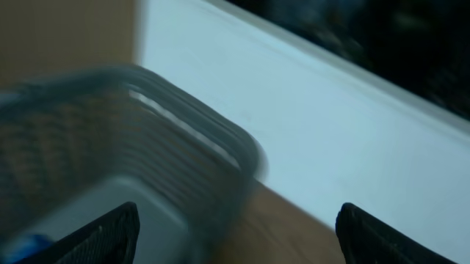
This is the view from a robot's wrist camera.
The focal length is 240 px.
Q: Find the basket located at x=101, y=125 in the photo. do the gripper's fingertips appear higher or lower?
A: The gripper's fingertips are lower in the photo.
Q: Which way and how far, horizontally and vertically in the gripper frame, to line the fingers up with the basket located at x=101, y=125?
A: You'd move 237 millimeters left and 99 millimeters down.
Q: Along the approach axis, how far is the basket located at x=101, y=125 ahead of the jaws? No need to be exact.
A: 308 millimeters from the fingertips.
